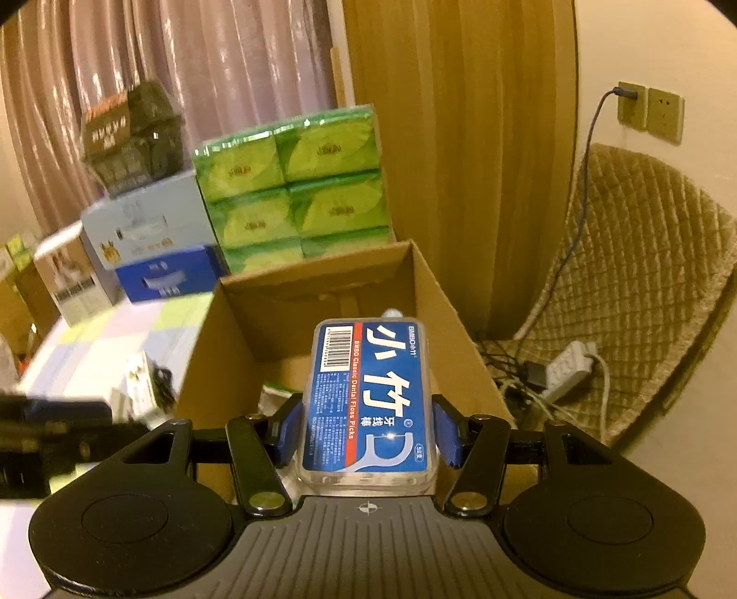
Q1. is the open cardboard box seen at (439, 297) closer than 20 cm to the camera
Return a boolean.
A1. false

Q2. Estimate the camera's range to the quilted cushion seen at (645, 286). No need to be exact.
A2. 44 cm

Q3. is the camera less than 22 cm away from the blue label seen at (371, 401)
Return a boolean.
A3. true

Q4. Range to the point at (236, 390)? No need to be exact.
A4. 33 cm

